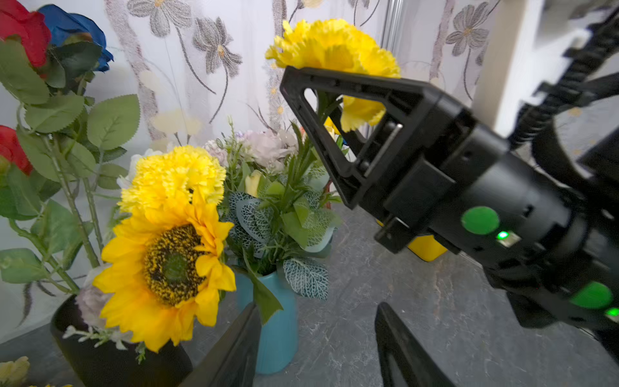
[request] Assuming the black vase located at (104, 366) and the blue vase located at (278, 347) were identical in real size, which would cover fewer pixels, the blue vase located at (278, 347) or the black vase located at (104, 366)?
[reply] the blue vase
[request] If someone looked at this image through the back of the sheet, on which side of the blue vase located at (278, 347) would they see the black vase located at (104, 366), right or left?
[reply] right
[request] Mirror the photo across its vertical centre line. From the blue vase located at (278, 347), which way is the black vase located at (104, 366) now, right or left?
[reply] right
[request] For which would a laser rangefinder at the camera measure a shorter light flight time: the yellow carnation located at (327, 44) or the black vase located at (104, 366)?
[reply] the yellow carnation
